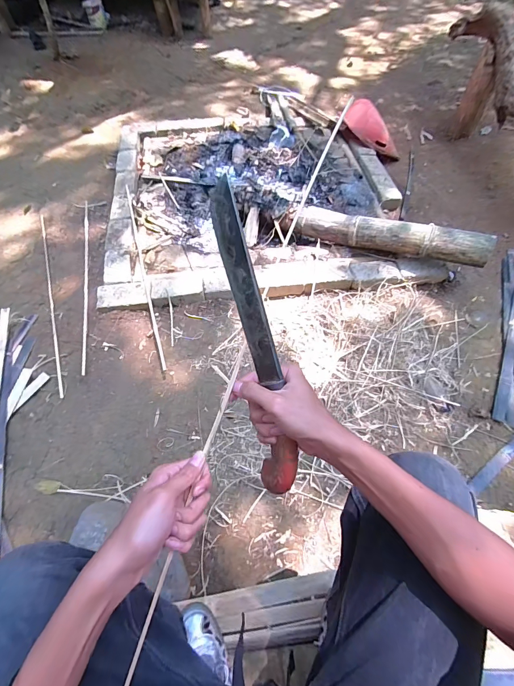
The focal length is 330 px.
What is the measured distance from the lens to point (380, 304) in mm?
1362

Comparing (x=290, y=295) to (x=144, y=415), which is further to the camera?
(x=290, y=295)

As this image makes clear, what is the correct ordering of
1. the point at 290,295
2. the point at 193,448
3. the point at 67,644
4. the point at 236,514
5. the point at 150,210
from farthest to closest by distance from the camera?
1. the point at 150,210
2. the point at 290,295
3. the point at 193,448
4. the point at 236,514
5. the point at 67,644

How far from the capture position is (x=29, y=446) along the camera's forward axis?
1044 millimetres

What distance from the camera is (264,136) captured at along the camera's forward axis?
2.027m

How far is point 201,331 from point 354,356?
1.963 ft

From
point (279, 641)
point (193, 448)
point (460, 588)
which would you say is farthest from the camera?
point (193, 448)

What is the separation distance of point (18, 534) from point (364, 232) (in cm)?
156.8

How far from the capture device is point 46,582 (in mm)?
325

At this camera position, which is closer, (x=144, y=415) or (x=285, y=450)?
(x=285, y=450)

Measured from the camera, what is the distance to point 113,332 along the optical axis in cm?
128.2

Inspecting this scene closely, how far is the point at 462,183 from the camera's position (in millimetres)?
1899

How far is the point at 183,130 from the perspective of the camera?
2.040 metres

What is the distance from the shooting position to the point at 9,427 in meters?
1.066

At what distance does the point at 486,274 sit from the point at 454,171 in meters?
0.889

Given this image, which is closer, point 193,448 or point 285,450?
point 285,450

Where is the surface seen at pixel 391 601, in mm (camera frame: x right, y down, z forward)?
(146, 281, 359)

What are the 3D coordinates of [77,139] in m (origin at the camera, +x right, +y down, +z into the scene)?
(-1.198, -1.357, 2.198)

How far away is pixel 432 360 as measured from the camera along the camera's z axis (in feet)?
3.975

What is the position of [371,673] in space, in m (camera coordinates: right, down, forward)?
(0.121, 0.349, 0.348)

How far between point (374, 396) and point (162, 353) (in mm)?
772

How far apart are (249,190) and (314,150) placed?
0.666m

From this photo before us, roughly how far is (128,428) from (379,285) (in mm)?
1112
